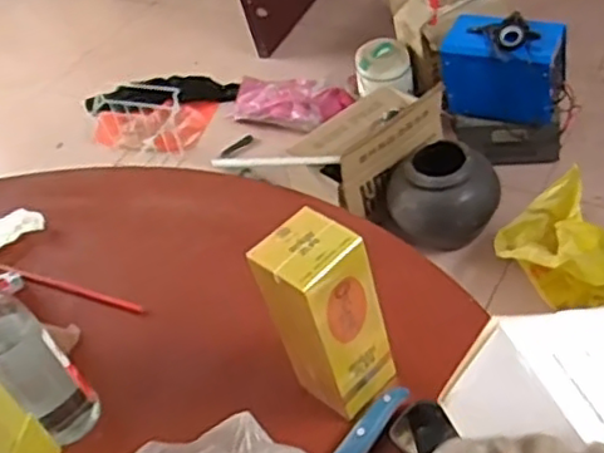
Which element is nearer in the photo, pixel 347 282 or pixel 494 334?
pixel 494 334

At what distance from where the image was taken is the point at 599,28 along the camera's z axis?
8.283ft

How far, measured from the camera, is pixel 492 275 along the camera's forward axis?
1806 millimetres

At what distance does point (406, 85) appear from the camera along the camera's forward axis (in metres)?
2.112

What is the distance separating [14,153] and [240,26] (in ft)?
3.002

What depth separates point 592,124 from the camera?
2051 mm

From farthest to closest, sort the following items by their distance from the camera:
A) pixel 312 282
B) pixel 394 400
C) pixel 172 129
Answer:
pixel 172 129 > pixel 394 400 > pixel 312 282

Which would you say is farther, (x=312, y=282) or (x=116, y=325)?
(x=116, y=325)

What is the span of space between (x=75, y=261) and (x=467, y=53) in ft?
3.654

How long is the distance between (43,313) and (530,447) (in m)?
0.741

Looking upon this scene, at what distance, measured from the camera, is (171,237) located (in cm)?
100.8

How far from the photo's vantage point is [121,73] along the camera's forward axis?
110.22 inches

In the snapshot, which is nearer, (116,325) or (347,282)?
(347,282)

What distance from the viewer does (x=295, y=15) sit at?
261.0 centimetres

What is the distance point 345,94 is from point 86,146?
744 millimetres

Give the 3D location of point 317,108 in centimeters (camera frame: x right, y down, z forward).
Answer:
(5.1, -34.2, 219.5)

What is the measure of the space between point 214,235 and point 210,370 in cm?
18.9

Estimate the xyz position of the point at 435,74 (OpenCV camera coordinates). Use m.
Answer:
(0.381, -0.434, 2.099)

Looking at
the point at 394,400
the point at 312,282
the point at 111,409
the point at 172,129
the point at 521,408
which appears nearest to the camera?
the point at 521,408

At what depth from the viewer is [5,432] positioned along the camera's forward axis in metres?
0.726

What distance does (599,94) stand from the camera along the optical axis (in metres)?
2.149

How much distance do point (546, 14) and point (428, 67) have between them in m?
0.846

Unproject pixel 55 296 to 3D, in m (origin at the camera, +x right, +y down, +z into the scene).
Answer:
(-0.282, 0.082, 0.967)
